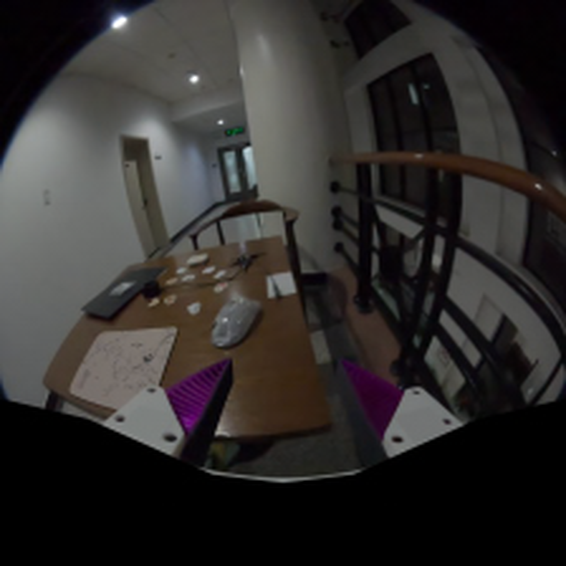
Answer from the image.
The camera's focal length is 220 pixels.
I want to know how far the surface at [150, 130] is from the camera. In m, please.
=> 2.611 m.
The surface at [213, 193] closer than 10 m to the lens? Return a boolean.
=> True
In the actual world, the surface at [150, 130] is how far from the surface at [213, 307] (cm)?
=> 411.5 cm.
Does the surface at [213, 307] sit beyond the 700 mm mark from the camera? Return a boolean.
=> False
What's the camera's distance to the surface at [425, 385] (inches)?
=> 24.3 in.
